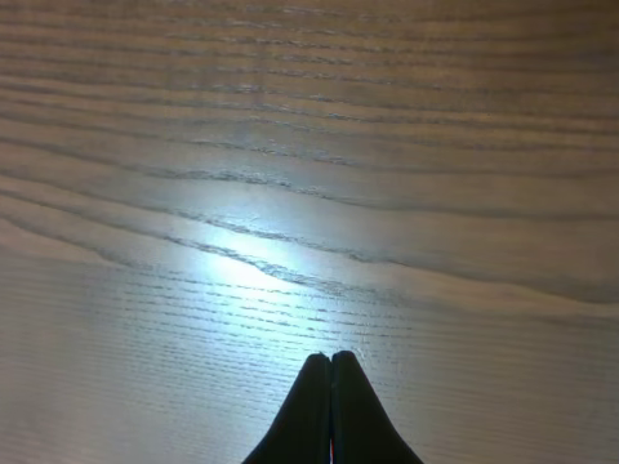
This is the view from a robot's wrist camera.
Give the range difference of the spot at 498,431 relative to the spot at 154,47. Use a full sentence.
How much farther the spot at 498,431 is than the spot at 154,47 from the camera: 3.9 cm.
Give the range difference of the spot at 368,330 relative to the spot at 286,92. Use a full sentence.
How much farther the spot at 368,330 is than the spot at 286,92 from the camera: 3.6 cm.
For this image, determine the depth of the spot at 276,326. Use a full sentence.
Looking through the camera, the spot at 276,326 is about 21.3 cm away.
